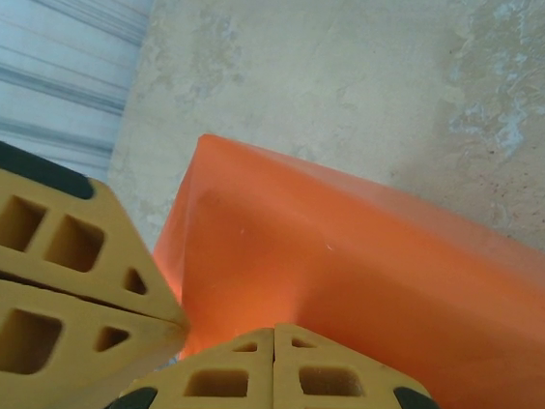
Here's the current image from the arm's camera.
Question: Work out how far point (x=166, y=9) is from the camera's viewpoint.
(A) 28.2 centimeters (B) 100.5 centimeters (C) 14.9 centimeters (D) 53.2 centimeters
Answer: D

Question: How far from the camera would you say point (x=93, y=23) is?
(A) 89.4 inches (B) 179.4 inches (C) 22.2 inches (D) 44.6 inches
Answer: C

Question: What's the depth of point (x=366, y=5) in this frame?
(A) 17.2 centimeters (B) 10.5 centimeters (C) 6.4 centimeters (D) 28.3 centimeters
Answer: D

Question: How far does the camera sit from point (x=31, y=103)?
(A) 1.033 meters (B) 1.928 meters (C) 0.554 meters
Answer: C

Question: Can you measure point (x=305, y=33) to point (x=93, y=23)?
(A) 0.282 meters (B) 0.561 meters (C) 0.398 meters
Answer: C

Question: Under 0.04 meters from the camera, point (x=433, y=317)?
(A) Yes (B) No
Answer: B

